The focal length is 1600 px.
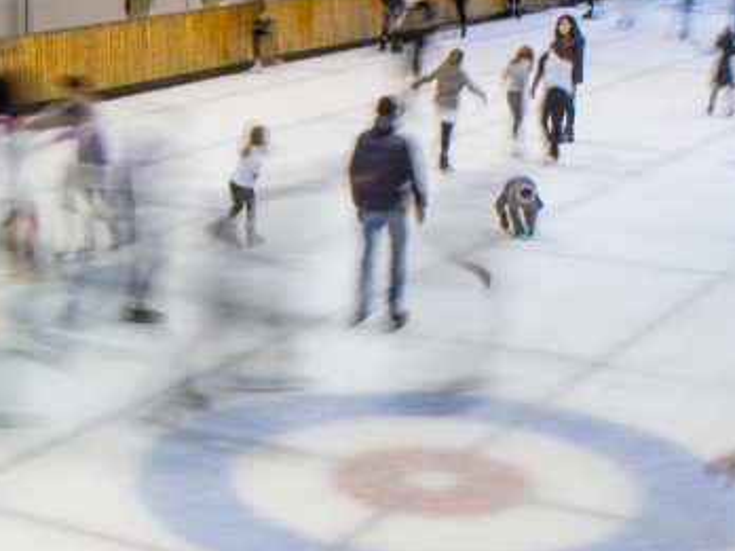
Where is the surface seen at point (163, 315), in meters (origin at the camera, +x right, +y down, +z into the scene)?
(-1.62, 0.32, 12.62)

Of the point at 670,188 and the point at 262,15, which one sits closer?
the point at 670,188

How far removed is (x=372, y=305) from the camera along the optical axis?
13.1m

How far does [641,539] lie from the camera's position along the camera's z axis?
892 cm

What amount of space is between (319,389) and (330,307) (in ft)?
6.70

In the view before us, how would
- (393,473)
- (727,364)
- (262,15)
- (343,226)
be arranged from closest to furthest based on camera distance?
(393,473) < (727,364) < (343,226) < (262,15)

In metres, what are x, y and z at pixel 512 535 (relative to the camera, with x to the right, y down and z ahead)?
(0.77, 1.41, 8.89)

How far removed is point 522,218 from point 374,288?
2.53 metres

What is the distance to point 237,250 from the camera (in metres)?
14.7

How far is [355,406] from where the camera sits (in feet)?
35.5

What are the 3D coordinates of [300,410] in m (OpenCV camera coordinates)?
(-0.45, 0.90, 10.73)

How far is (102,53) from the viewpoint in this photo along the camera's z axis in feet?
77.6

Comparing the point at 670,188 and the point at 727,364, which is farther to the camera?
the point at 670,188

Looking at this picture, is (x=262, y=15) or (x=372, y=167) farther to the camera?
(x=262, y=15)

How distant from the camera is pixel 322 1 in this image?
96.4ft

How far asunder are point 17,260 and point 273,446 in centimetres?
342

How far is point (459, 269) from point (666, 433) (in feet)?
13.9

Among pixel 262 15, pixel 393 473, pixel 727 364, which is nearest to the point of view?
pixel 393 473

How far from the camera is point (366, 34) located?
31205 millimetres

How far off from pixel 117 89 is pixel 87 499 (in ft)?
51.7

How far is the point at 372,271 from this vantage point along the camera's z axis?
13403 mm

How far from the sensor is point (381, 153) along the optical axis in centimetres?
1206

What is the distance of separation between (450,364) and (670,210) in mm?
5976
